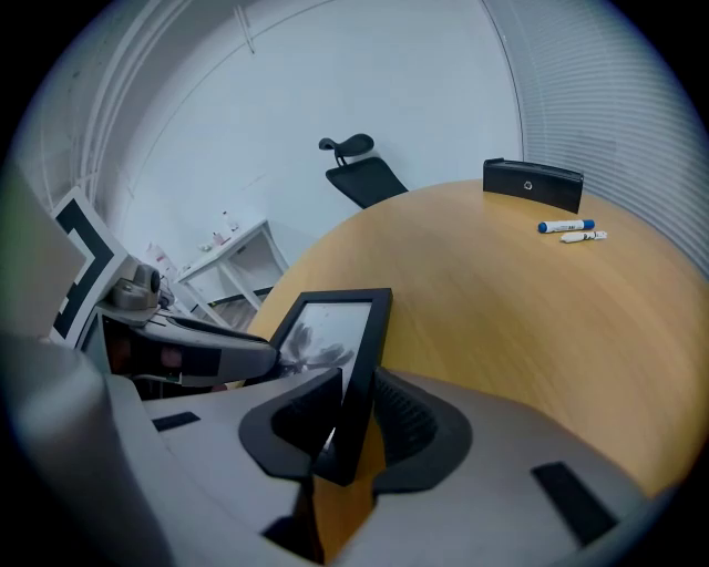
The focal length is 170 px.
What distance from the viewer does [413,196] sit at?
0.48m

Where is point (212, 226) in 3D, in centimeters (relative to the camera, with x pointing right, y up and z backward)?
(-160.4, 65.7, -147.2)

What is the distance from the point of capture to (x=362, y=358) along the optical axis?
0.383ft

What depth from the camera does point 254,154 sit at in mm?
1030

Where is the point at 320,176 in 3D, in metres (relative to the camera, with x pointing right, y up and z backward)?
(-0.278, 0.849, -1.161)

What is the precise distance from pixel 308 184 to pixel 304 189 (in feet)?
0.20

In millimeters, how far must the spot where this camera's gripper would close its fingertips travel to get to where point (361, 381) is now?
17

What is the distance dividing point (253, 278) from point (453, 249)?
2263 mm

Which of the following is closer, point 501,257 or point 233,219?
point 501,257

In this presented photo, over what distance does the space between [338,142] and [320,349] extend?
137.1cm

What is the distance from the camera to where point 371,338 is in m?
0.12

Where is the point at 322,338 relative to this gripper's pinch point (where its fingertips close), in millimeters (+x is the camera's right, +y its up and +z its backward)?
(-21, 9, -29)

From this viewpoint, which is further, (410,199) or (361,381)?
(410,199)

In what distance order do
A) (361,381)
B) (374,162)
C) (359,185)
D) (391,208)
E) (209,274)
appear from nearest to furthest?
(361,381)
(391,208)
(359,185)
(374,162)
(209,274)

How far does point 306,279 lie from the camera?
264 mm

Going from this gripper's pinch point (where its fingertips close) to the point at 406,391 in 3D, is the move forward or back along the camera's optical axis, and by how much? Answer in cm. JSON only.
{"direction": "back", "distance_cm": 3.2}

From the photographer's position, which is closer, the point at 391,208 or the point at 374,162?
the point at 391,208

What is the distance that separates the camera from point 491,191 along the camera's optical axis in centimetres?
36.0

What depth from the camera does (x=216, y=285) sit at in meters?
2.07

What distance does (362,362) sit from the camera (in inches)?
4.52

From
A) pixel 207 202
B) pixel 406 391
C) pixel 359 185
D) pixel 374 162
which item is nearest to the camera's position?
pixel 406 391

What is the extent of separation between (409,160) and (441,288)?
1245mm

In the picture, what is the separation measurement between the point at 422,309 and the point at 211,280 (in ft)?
9.45

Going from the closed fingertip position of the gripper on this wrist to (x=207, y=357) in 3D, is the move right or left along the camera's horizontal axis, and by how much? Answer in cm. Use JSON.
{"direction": "left", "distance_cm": 8.6}

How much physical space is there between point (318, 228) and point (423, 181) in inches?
37.82

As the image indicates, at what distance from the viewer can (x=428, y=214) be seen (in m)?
0.34

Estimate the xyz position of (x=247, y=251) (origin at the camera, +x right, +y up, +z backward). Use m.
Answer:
(-1.215, 0.375, -1.667)
